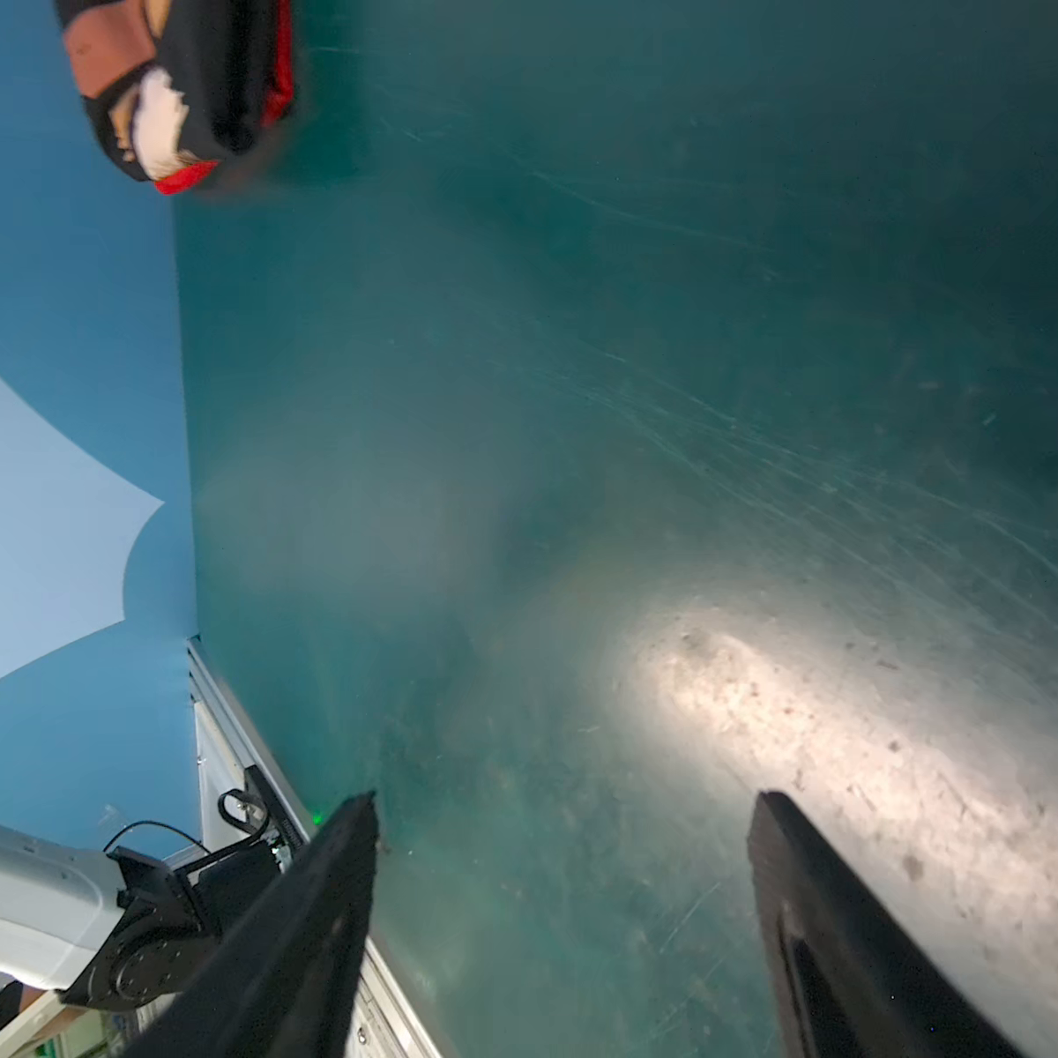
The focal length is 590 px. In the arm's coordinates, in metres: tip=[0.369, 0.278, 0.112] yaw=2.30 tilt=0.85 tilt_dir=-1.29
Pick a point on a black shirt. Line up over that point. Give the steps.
Black shirt: pixel (224, 84)
Where the gripper would land: (805, 657)
Offset right in the image ≈ -0.302 m
Offset up in the image ≈ 0.224 m
Image right, in the arm's axes = (cos(yaw), sin(yaw)) = (cos(2.30), sin(2.30)) = (-0.666, 0.746)
Image up, in the arm's axes = (-sin(yaw), cos(yaw)) = (-0.746, -0.666)
Move = offset right * image right + offset up * image up = -0.302 * (-0.666, 0.746) + 0.224 * (-0.746, -0.666) = (0.034, -0.374) m
Target = tip + move = (0.369, 0.278) + (0.034, -0.374) = (0.403, -0.096) m
Distance to move = sqrt(0.034^2 + (-0.374)^2) = 0.376 m
Lined up before moving (within 0.02 m)? 0.376 >= 0.02, so no
